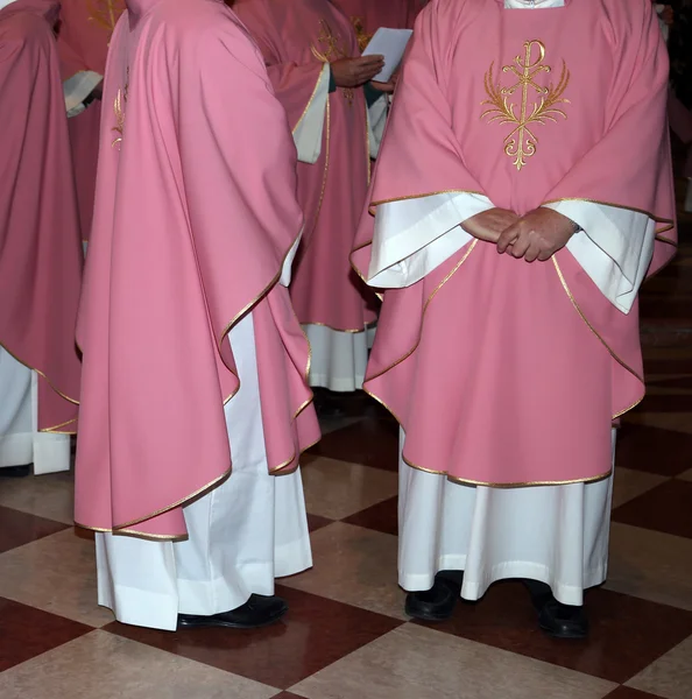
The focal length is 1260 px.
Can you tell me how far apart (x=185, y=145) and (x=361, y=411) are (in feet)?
8.73

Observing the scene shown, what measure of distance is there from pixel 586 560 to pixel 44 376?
2.03 m

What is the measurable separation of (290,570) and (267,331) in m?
0.73

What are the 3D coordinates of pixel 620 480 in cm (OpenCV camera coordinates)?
(100, 48, 458)

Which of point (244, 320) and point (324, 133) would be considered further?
point (324, 133)

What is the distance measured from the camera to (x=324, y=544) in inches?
152

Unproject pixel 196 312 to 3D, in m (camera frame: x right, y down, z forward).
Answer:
(-0.36, -0.09, 3.00)

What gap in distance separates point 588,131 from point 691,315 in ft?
15.5

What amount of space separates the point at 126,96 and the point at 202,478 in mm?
939

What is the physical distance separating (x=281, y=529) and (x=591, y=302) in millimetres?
1035

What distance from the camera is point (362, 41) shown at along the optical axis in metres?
5.74

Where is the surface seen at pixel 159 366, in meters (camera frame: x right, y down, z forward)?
(-0.44, 0.04, 3.00)

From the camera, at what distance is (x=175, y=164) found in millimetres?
3006

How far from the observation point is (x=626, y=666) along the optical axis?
308 centimetres

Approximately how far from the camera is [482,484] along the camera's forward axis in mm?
3166

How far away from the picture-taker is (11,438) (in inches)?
177

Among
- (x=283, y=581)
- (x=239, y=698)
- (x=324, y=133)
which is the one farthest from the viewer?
(x=324, y=133)

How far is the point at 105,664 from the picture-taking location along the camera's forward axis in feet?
9.90

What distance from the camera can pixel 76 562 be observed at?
368 cm

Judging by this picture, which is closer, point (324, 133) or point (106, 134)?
point (106, 134)

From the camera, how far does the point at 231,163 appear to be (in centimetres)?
297

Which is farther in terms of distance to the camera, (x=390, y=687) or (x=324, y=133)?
(x=324, y=133)

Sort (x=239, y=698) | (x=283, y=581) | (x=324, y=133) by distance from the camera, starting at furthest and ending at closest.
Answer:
1. (x=324, y=133)
2. (x=283, y=581)
3. (x=239, y=698)
